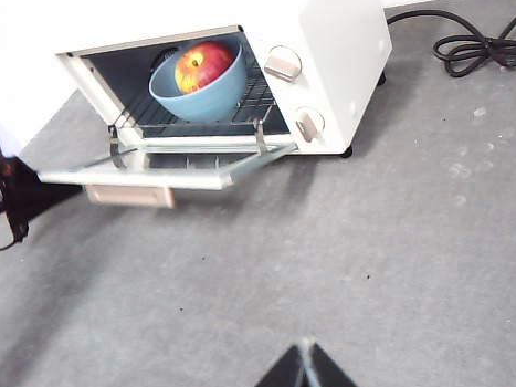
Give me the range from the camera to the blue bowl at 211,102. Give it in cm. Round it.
56

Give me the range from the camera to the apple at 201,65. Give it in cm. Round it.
56

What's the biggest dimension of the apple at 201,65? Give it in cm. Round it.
7

